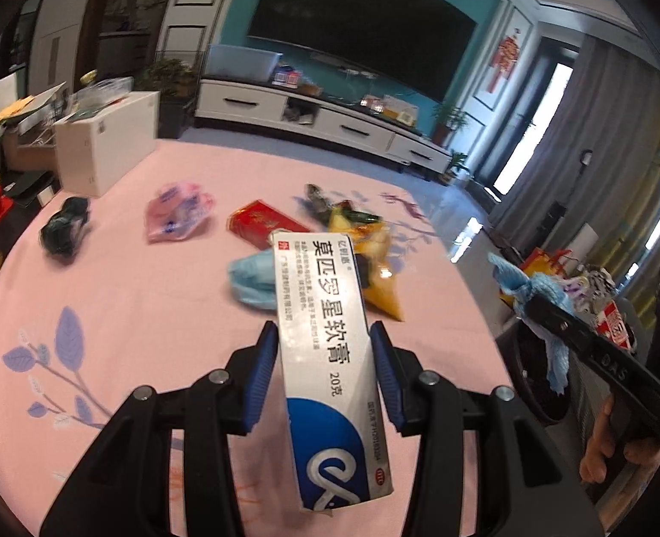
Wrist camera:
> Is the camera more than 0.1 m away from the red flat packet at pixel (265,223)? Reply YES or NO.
YES
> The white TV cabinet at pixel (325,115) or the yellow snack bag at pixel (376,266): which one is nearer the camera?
The yellow snack bag is closer to the camera.
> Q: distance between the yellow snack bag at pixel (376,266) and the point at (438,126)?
Estimated: 2.368 m.
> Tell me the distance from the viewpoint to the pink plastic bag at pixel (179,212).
It's about 0.255 m away.
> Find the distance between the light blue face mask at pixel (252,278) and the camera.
0.233 m or so.
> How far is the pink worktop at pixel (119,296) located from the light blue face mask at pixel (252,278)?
Close to 0.141 m.
